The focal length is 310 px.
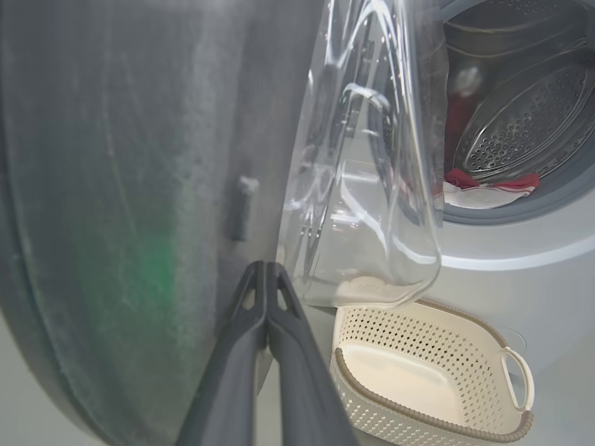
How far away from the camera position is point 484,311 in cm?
47.8

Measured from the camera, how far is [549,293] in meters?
0.430

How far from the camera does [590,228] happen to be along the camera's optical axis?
379 millimetres

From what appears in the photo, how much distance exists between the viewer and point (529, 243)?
41.0 cm

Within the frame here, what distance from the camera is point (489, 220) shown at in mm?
422

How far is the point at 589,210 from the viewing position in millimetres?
370

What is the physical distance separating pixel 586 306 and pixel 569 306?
1.8 centimetres

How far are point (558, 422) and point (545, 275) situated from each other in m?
0.345

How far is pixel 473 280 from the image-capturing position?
459 millimetres

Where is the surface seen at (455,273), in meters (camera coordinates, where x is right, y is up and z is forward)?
(0.226, -0.073, 0.465)

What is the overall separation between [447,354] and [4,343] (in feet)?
2.259

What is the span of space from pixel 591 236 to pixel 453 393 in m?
0.289

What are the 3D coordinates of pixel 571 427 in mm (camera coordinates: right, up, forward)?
(481, -359, 562)

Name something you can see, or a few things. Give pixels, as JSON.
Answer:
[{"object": "glass bowl", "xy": [367, 185]}]

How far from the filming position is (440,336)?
512 mm

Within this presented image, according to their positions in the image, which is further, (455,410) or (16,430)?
(455,410)
